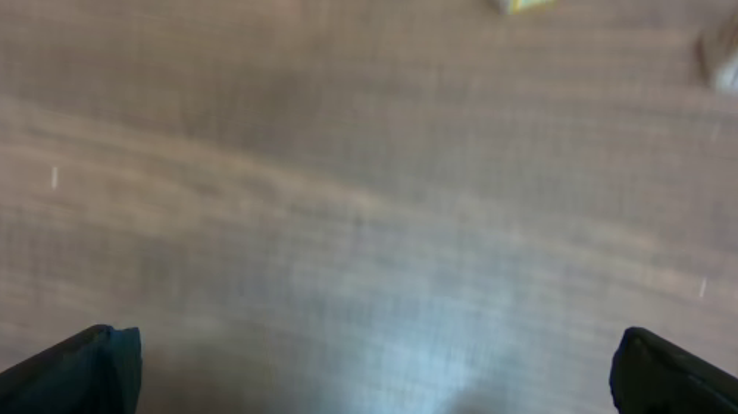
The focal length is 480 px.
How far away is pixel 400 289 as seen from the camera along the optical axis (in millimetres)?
149

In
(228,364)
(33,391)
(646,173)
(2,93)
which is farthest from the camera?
(646,173)

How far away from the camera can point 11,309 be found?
0.13 m

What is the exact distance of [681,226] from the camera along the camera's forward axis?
17.3cm

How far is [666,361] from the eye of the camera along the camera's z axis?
0.08 m

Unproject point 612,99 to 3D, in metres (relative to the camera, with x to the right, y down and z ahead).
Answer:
(0.100, -0.044, 0.196)

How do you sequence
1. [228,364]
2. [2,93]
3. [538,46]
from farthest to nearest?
[538,46] → [2,93] → [228,364]

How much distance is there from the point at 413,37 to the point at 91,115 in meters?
0.13

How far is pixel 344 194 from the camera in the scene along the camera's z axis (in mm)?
160

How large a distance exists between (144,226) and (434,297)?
92mm

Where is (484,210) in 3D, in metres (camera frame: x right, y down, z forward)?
(0.039, 0.001, 0.165)

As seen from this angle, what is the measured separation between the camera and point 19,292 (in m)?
0.13

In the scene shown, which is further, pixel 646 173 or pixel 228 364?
pixel 646 173

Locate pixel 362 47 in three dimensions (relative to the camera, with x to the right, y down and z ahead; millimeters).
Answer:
(-3, -64, 190)

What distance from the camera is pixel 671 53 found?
21.2 cm

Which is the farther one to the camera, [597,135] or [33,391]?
[597,135]

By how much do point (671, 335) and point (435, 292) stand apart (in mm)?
77

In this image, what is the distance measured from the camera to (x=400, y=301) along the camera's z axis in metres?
0.15

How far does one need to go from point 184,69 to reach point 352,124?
0.216 feet

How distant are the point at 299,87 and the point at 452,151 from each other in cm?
6.2

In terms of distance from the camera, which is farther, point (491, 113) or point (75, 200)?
point (491, 113)

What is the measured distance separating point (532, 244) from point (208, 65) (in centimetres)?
13.3

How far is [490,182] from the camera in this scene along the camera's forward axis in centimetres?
17.0
